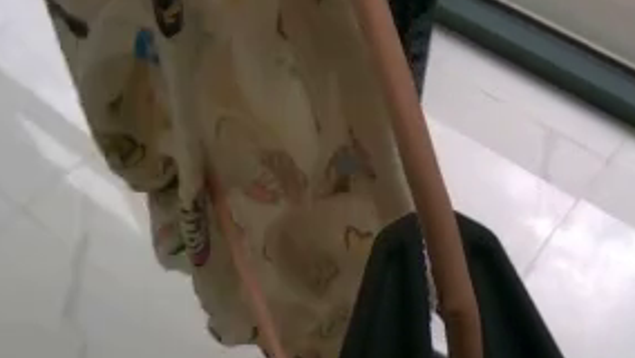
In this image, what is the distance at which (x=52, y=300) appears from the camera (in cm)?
104.4

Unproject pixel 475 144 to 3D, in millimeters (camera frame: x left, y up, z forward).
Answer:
(-252, 54, 1148)

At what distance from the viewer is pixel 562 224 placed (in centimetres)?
104.9

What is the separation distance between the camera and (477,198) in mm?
1090

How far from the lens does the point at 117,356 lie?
99.5cm

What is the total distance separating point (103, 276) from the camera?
104.9 cm

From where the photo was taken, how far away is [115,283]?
104.2cm

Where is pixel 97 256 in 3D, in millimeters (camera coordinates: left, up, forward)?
(317, -113, 1067)

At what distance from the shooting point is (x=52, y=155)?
3.861 ft

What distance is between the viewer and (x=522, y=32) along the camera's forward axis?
1245 mm

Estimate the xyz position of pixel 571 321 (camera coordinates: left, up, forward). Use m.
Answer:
(-0.352, -0.195, 0.964)

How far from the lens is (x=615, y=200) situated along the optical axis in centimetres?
106.7
